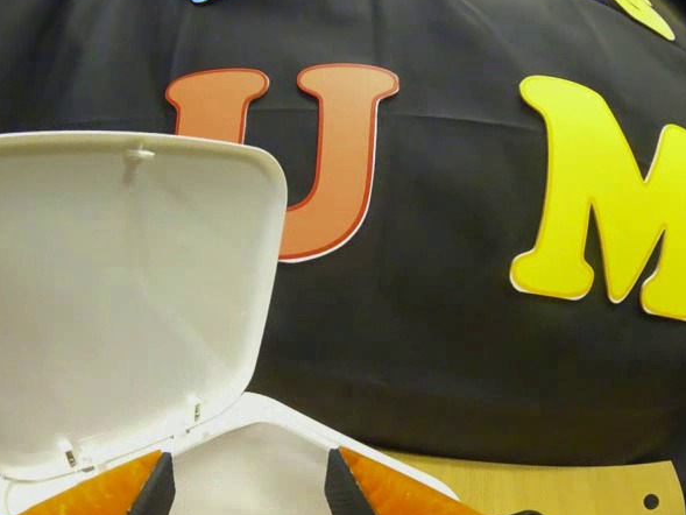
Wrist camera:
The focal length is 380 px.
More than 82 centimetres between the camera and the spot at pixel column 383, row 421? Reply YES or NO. NO
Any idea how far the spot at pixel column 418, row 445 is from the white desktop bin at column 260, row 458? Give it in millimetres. 339
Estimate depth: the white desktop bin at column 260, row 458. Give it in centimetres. 23.5
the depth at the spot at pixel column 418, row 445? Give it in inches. 19.1
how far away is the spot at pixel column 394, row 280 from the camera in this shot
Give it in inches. 16.8
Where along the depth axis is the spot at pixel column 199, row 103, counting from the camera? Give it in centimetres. 43.1
